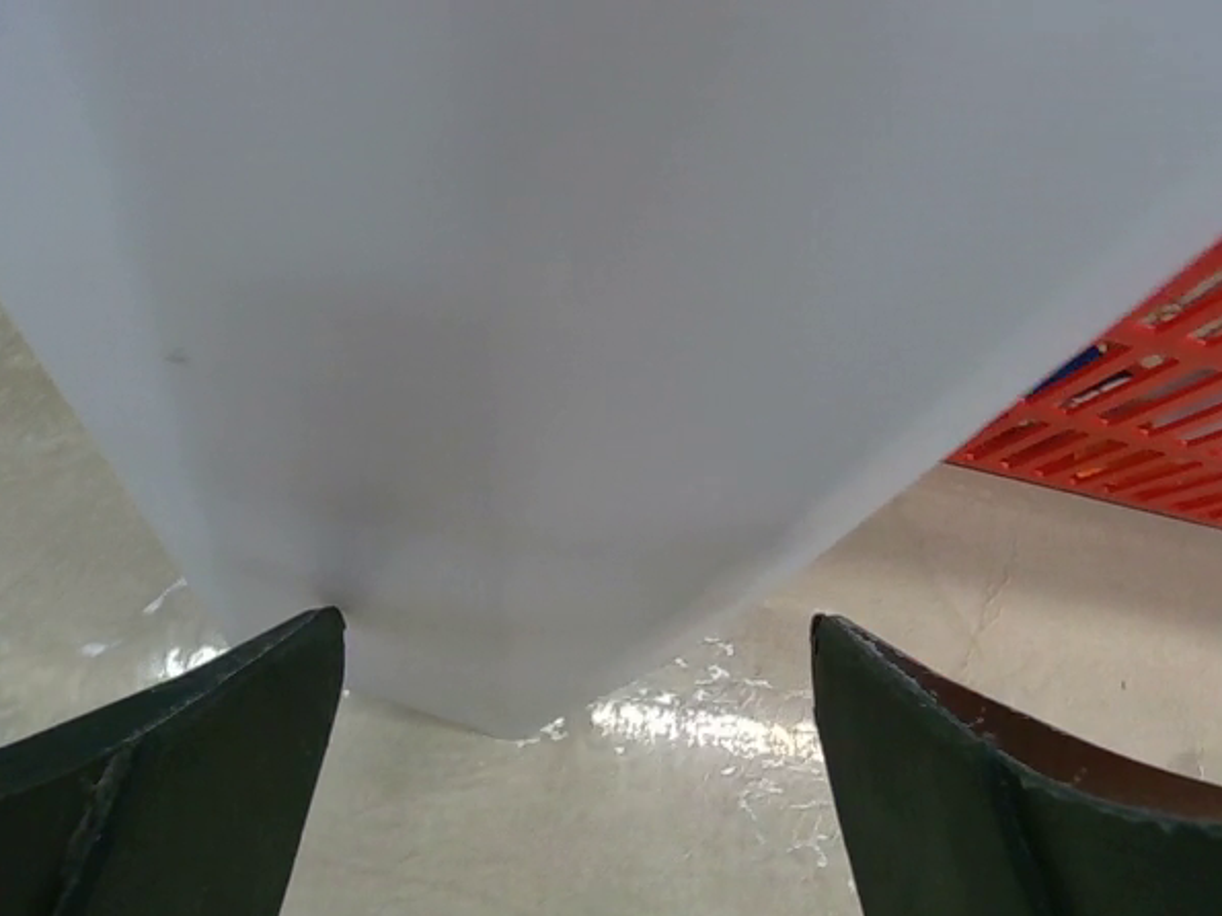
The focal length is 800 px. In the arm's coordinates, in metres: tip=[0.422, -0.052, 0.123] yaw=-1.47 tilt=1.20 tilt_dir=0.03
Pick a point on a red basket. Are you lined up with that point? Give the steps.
Red basket: pixel (1147, 422)
Spot straight below the gripper: (518, 698)
Error right in the picture ~ 0.177 m
Error up in the picture ~ 0.076 m
Picture right, in the arm's axes = (cos(yaw), sin(yaw)) = (cos(-1.47), sin(-1.47)) = (0.101, -0.995)
Picture up, in the arm's axes = (-sin(yaw), cos(yaw)) = (0.995, 0.101)
Move = error right * picture right + error up * picture up = 0.177 * (0.101, -0.995) + 0.076 * (0.995, 0.101) = (0.093, -0.168) m
New position = tip + move = (0.422, -0.052) + (0.093, -0.168) = (0.515, -0.220) m
Length of the move = sqrt(0.093**2 + (-0.168)**2) = 0.192 m
Lined up (within 0.02 m)? 0.192 >= 0.02, so no
